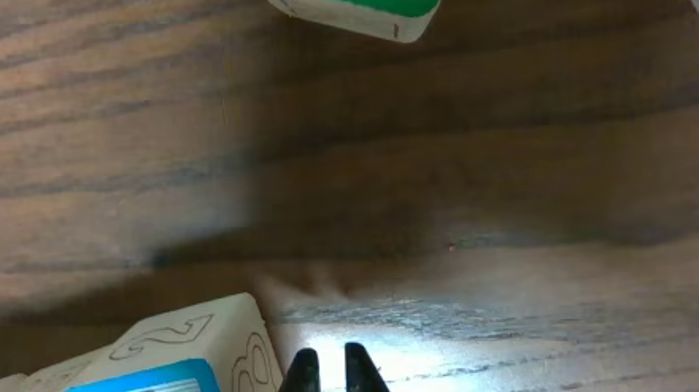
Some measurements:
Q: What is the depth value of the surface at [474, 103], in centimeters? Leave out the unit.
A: 10.4
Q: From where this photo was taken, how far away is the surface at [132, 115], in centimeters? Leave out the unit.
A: 10.8
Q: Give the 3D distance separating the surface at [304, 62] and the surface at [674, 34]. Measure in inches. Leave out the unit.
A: 2.7
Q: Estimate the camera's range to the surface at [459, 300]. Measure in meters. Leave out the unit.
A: 0.111
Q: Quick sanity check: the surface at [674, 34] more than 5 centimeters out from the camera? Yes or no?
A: yes
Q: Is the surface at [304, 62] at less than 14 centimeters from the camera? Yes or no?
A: yes
